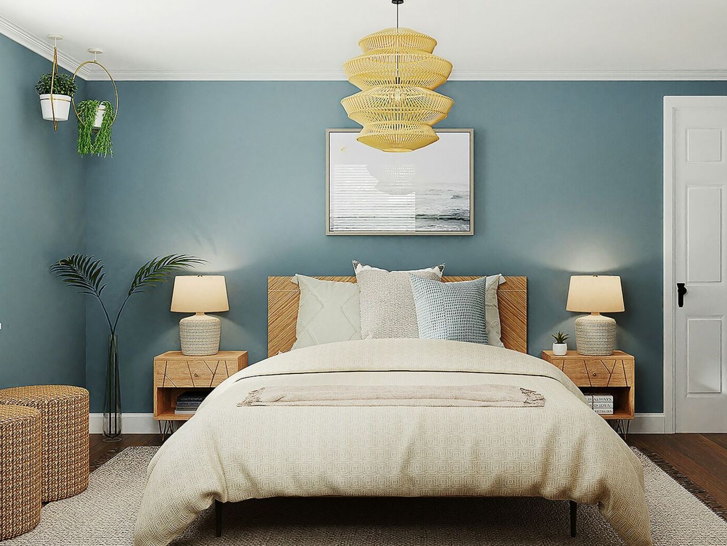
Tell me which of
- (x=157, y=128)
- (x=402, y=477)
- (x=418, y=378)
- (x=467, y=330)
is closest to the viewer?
(x=402, y=477)

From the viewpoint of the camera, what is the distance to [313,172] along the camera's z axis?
16.0ft

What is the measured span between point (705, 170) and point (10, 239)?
4.44 m

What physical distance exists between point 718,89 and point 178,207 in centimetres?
385

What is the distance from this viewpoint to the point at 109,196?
4949mm

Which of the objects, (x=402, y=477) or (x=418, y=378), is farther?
(x=418, y=378)

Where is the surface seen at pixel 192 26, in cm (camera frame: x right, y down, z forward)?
(-95, -138, 396)

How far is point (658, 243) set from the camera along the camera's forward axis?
479 cm

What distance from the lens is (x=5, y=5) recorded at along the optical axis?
145 inches

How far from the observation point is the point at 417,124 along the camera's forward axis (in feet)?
9.74

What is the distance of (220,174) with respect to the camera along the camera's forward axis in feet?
16.2

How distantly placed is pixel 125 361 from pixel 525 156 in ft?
10.3

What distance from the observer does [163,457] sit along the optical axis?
9.27 feet

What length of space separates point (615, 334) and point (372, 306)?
1704 millimetres

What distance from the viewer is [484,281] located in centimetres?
451

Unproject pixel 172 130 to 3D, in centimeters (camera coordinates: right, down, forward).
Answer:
(-133, -99, 493)

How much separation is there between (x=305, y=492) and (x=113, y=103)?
3361mm

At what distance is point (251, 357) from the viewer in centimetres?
495

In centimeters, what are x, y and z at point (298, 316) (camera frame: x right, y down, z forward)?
(-44, 30, 474)

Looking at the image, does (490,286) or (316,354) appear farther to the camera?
(490,286)

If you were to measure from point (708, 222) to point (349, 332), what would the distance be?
8.55ft

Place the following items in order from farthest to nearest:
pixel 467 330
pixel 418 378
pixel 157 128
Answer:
1. pixel 157 128
2. pixel 467 330
3. pixel 418 378

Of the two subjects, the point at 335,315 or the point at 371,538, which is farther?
the point at 335,315
